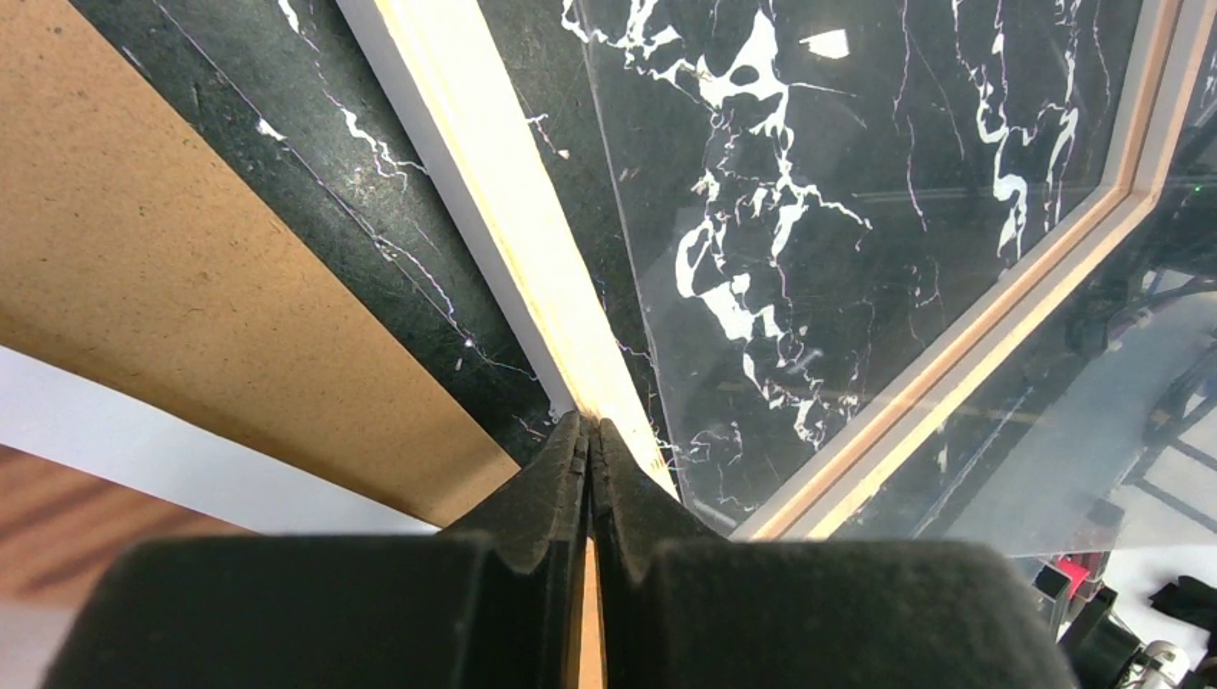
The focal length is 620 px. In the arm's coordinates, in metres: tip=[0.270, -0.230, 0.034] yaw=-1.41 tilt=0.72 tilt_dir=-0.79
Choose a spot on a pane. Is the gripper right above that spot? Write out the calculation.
Pane: pixel (860, 142)
Spot straight below the gripper: (559, 401)
Error right in the picture ≈ 0.117 m
Error up in the picture ≈ 0.052 m
Picture right, in the arm's axes = (cos(yaw), sin(yaw)) = (cos(-1.41), sin(-1.41)) = (0.160, -0.987)
Picture up, in the arm's axes = (-sin(yaw), cos(yaw)) = (0.987, 0.160)
Move = error right × picture right + error up × picture up = 0.117 × (0.160, -0.987) + 0.052 × (0.987, 0.160) = (0.070, -0.107) m
New position = tip + move = (0.270, -0.230) + (0.070, -0.107) = (0.340, -0.337) m
Distance to move = √(0.070² + (-0.107)²) = 0.128 m
Lined up (within 0.02 m)? 0.128 ≥ 0.02, so no
